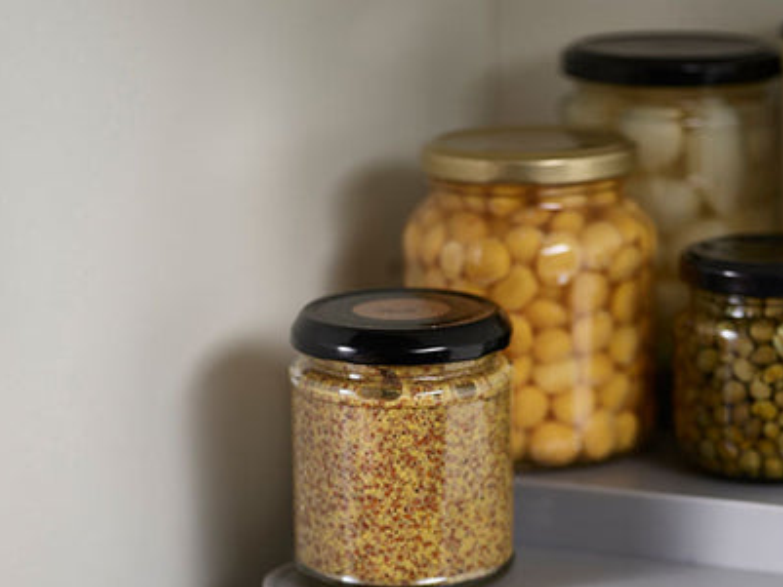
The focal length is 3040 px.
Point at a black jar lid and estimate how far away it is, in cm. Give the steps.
Pixel: (401, 328)
Opposite edges: (291, 328), (508, 326)
Apparent size = √((508 - 291)² + (328 - 326)²) = 217 px
Actual size ≈ 7.0 cm
Distance from the camera = focal length × actual size / apparent size = 3040 × 7.0 / 217 = 98.1 cm
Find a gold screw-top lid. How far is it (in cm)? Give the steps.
Pixel: (528, 156)
Opposite edges: (422, 156), (633, 155)
Apparent size = √((633 - 422)² + (156 - 155)²) = 211 px
Actual size ≈ 7.4 cm
Distance from the camera = focal length × actual size / apparent size = 3040 × 7.4 / 211 = 106.6 cm
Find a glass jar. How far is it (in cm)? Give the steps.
Pixel: (547, 275)
Opposite edges: (493, 131), (614, 455)
Apparent size = √((614 - 493)² + (455 - 131)²) = 346 px
Actual size ≈ 12.2 cm
Distance from the camera = focal length × actual size / apparent size = 3040 × 12.2 / 346 = 107.2 cm
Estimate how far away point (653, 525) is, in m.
1.061
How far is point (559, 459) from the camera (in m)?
1.083
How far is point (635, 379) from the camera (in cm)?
109.9
